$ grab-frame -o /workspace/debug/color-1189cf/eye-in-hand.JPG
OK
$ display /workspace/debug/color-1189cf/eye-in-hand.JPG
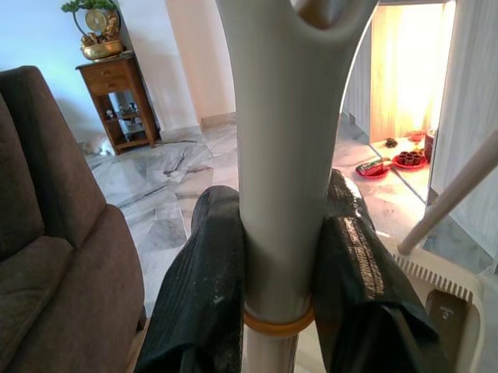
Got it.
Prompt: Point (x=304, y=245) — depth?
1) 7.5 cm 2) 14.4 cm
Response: 1) 7.5 cm

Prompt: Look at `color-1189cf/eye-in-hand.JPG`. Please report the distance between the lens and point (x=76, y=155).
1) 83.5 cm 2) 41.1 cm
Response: 1) 83.5 cm

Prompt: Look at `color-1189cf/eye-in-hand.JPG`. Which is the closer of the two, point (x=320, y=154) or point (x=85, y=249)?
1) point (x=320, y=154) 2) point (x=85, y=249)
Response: 1) point (x=320, y=154)

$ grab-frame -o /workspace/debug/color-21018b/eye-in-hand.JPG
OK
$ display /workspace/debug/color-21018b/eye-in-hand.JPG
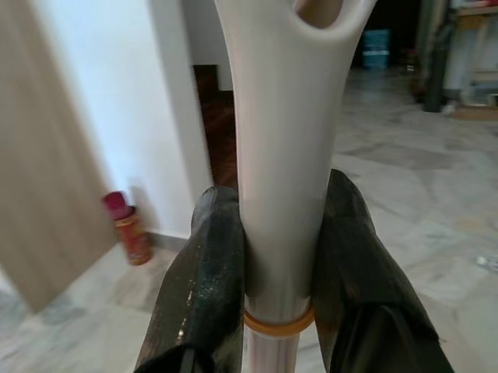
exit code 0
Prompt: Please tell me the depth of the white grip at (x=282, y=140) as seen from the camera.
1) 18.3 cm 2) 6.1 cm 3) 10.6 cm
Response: 2) 6.1 cm

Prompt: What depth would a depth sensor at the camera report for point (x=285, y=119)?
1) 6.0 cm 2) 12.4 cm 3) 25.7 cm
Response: 1) 6.0 cm

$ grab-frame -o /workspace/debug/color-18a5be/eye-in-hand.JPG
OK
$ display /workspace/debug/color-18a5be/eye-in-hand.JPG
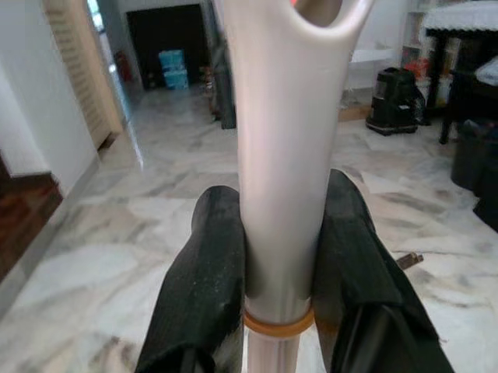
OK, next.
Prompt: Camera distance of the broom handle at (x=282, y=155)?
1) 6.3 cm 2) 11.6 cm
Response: 1) 6.3 cm

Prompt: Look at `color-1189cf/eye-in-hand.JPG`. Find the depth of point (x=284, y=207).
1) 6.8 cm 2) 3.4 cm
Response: 1) 6.8 cm

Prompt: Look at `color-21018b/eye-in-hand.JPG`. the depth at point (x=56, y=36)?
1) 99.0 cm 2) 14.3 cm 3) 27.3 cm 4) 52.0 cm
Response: 1) 99.0 cm

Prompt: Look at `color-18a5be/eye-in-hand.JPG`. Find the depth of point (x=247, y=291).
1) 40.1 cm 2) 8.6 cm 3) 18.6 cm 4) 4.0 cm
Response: 2) 8.6 cm

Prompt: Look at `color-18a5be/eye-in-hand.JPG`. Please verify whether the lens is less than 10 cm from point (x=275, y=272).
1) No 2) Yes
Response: 2) Yes

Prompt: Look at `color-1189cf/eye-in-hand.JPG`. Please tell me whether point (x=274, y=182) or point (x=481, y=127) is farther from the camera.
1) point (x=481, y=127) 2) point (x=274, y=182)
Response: 1) point (x=481, y=127)

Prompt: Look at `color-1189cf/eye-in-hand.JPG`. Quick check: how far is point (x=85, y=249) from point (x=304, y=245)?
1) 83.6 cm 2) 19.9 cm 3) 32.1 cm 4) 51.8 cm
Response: 1) 83.6 cm

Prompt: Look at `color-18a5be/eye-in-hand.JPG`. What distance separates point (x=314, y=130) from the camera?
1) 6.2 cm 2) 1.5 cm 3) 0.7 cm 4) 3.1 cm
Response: 1) 6.2 cm

